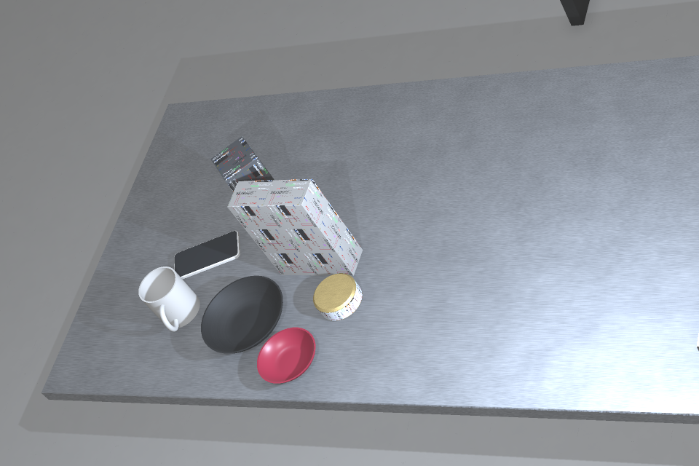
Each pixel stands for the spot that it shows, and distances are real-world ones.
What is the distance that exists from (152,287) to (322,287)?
36.1 cm

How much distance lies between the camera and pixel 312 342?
2.527 meters

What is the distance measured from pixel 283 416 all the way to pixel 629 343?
4.082ft

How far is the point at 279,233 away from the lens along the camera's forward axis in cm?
256.0

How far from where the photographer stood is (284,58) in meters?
4.132

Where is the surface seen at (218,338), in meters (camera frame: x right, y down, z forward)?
(-0.241, 0.195, 2.638)

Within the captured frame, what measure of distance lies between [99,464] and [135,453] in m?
0.100

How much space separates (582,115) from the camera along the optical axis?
2.603m

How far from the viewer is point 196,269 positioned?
2.784m

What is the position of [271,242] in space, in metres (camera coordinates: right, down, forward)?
(-0.142, 0.018, 2.597)

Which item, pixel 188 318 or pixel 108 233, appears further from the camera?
pixel 108 233

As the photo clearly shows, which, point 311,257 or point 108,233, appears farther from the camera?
point 108,233

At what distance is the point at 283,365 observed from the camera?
2543 mm

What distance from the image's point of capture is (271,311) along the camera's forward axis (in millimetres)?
2637

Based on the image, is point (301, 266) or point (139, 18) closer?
point (301, 266)

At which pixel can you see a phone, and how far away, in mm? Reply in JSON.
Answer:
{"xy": [207, 255], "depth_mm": 2795}

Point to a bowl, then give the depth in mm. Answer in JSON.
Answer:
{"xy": [286, 355], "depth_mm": 2555}

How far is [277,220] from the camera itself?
2.526 metres

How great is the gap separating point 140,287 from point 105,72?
6.265 ft
